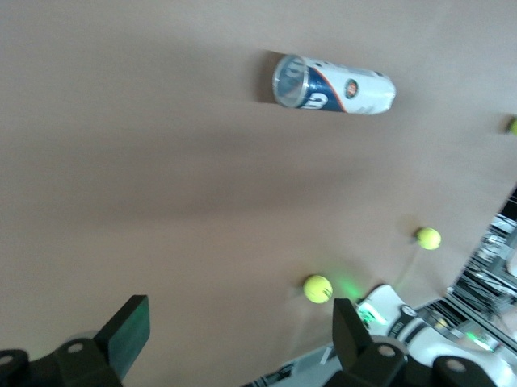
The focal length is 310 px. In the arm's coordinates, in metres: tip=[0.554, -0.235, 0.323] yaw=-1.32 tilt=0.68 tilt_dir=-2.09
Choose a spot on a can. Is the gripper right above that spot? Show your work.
Can: pixel (334, 83)
Spot straight below the gripper: (125, 135)
Error right in the picture ≈ 0.286 m
Error up in the picture ≈ 0.044 m
Picture right, in the arm's axes = (cos(yaw), sin(yaw)) = (cos(-1.32), sin(-1.32)) = (0.248, -0.969)
Picture up, in the arm's axes = (-sin(yaw), cos(yaw)) = (0.969, 0.248)
Move = error right × picture right + error up × picture up = 0.286 × (0.248, -0.969) + 0.044 × (0.969, 0.248) = (0.114, -0.266) m
Target = tip + move = (0.554, -0.235) + (0.114, -0.266) = (0.668, -0.501) m
Distance to move = √(0.114² + (-0.266)²) = 0.289 m
Lined up (within 0.02 m)? 0.289 ≥ 0.02, so no
